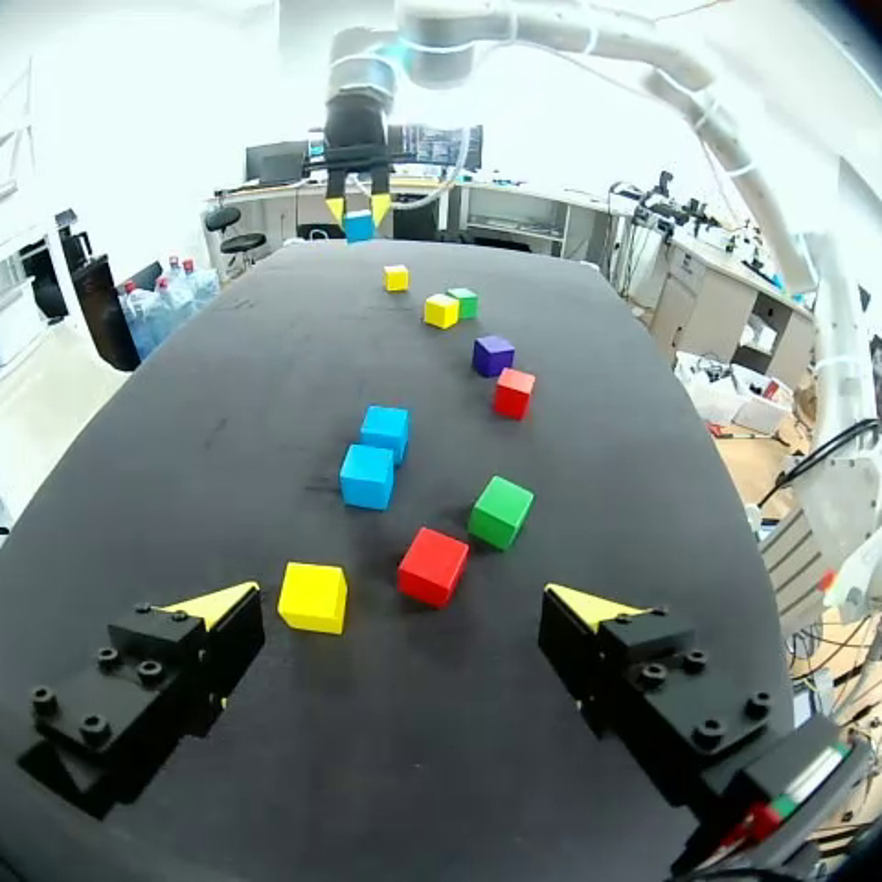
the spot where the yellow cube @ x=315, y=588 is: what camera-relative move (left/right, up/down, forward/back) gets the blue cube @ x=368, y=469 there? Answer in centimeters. left by 2.4, down by 6.1, back by 6.1
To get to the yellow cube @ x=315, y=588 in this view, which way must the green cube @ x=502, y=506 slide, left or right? left
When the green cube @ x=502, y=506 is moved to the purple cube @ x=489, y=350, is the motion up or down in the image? up
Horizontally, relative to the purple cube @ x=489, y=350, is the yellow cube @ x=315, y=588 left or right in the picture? left
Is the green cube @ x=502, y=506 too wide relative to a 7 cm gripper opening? no
